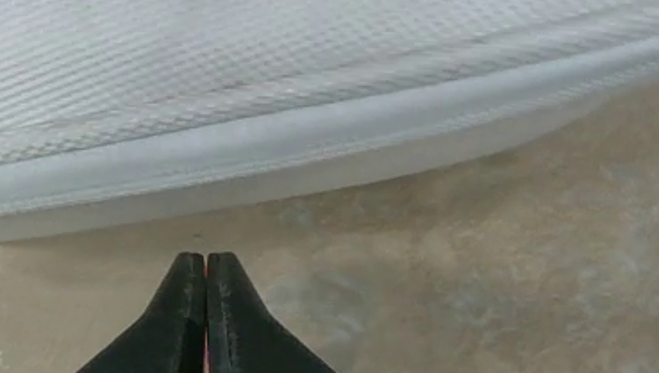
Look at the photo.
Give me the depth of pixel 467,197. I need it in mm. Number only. 206
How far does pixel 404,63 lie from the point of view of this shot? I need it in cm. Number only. 11.2
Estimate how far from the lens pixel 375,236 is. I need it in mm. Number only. 204
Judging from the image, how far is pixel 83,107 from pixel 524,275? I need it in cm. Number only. 13.0
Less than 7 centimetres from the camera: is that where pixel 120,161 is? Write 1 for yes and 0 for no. 0
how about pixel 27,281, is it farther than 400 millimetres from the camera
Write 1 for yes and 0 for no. 0
